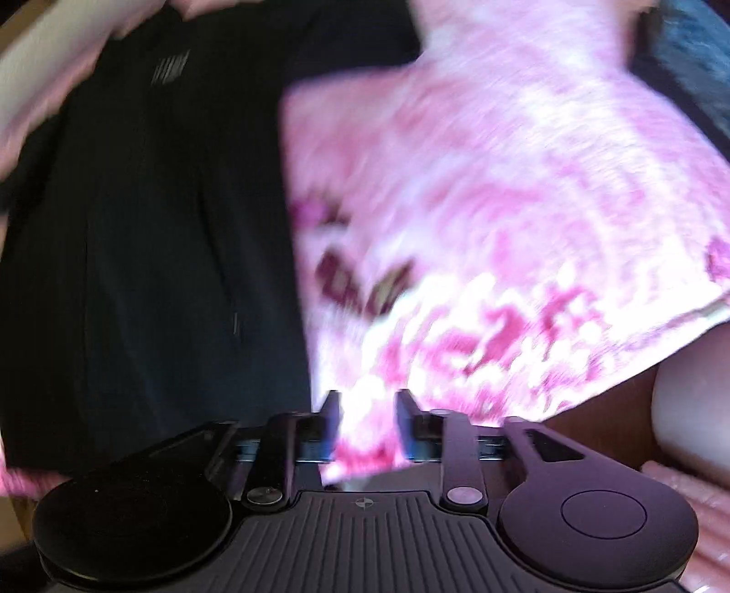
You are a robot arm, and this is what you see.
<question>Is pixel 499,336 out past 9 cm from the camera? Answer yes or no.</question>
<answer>Yes</answer>
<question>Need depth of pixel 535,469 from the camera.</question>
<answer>6.0 cm</answer>
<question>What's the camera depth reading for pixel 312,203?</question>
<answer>23.2 cm</answer>
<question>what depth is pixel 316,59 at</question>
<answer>25.3 cm</answer>
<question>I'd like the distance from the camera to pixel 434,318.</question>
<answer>21.4 cm</answer>
